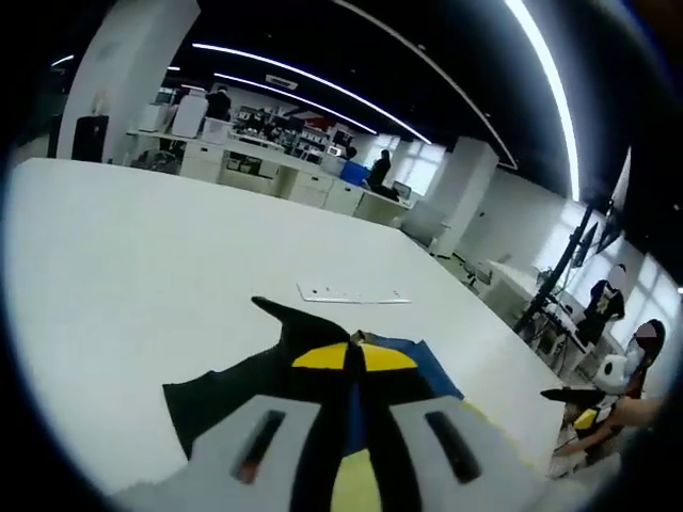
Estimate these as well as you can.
Q: I'd like the distance from the camera to pixel 233,289.
Options: 34 cm | 18 cm
A: 34 cm
Q: Range to pixel 231,276?
Options: 37 cm | 142 cm | 57 cm | 90 cm
A: 37 cm
Q: Can you measure pixel 539,261 to pixel 311,153?
Options: 583 cm | 933 cm
A: 583 cm
